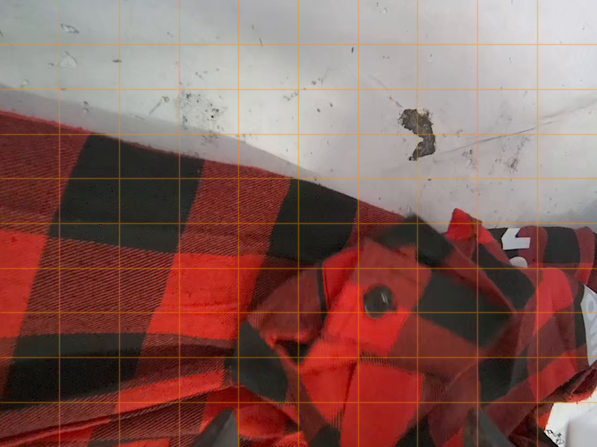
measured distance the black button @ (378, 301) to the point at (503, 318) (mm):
61
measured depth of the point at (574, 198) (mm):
271
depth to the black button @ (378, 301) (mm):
148
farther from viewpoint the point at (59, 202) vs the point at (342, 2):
point at (342, 2)
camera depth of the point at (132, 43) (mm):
155
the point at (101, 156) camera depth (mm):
146
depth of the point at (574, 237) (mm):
257
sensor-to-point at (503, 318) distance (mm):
152
